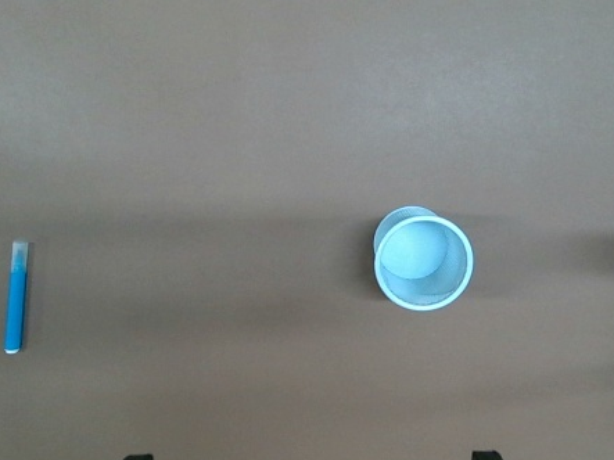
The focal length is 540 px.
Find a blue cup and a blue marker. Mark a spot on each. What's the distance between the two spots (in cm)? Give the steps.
Blue cup: pixel (424, 258), depth ≈ 58.6 cm
Blue marker: pixel (14, 297), depth ≈ 59.6 cm
Offset across the image ≈ 45.9 cm
Depth offset = 59.6 - 58.6 = 1.0 cm
Straight-line distance = √(offset across the image² + depth offset²) = √(45.9² + 1.0²) = 45.9 cm
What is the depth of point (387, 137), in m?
0.563
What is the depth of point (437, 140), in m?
0.563
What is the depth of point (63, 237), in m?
0.592
